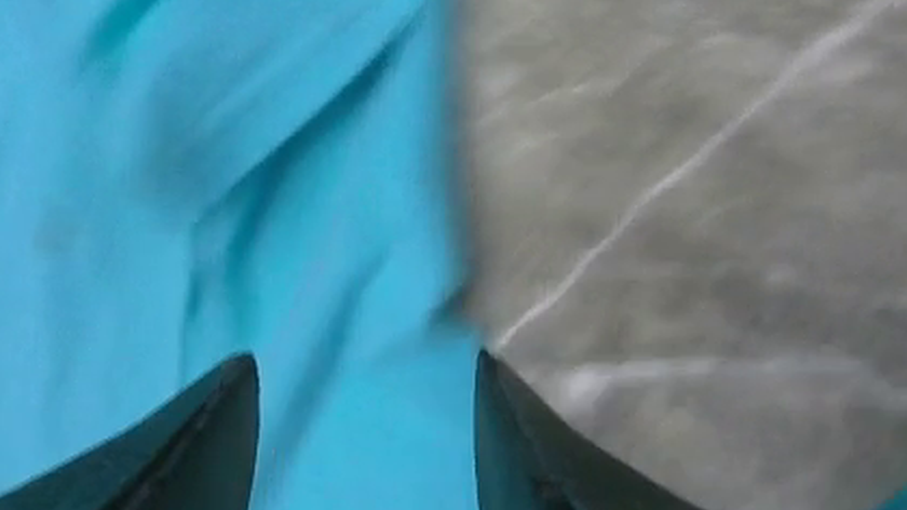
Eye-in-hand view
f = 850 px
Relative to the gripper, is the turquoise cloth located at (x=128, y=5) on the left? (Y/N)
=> Y
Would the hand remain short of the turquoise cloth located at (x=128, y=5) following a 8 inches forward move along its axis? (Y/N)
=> N
